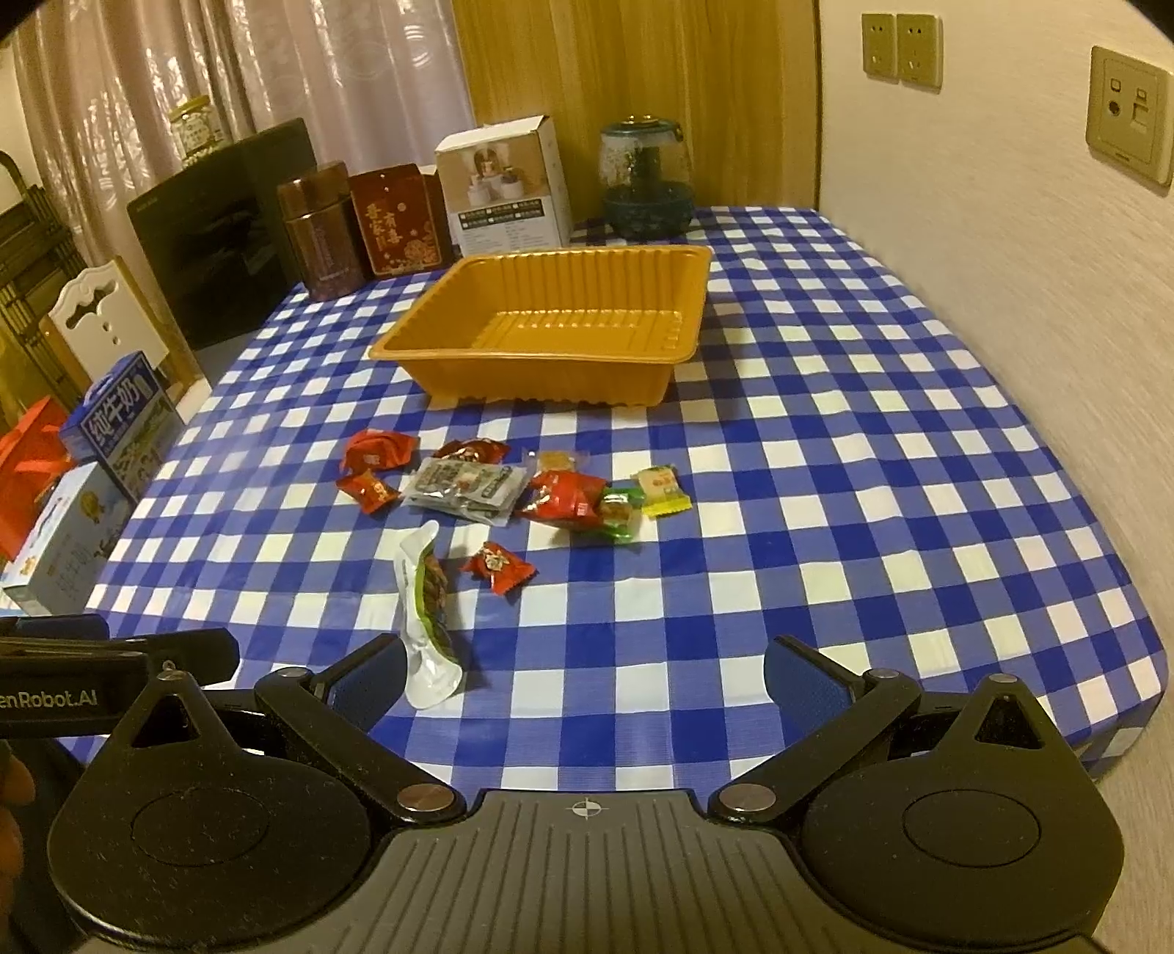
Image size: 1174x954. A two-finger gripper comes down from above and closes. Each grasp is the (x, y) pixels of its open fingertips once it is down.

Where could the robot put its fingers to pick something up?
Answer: [[351, 508], [385, 478]]

